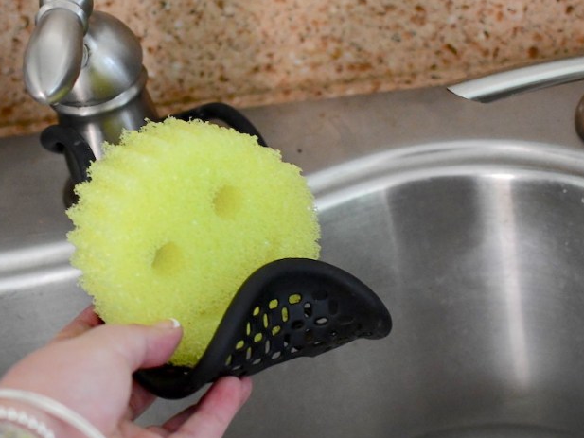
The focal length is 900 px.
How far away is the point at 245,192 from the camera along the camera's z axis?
1.47ft

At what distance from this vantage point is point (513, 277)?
1.97 feet

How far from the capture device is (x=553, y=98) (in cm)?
62

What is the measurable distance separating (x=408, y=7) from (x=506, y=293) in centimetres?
21

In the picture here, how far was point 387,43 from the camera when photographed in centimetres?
64

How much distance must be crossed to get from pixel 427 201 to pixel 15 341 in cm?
28

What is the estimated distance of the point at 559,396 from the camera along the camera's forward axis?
2.00ft

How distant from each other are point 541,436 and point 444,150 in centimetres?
20

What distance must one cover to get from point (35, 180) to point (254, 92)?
172 mm

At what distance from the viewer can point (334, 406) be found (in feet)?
2.00

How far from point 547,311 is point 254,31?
0.27 meters

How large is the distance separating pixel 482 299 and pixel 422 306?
4cm

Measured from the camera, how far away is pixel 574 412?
1.99 ft

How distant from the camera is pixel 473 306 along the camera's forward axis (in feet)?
2.00

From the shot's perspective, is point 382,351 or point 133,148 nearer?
point 133,148

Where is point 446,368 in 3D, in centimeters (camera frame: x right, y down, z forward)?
(10, 10, 62)

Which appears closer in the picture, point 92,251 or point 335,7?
point 92,251

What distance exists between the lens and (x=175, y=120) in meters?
0.46

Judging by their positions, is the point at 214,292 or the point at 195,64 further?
the point at 195,64

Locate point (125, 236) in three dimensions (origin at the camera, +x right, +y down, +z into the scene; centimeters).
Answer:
(-8, 1, 41)

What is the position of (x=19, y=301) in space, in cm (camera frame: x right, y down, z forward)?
(-17, 5, 56)
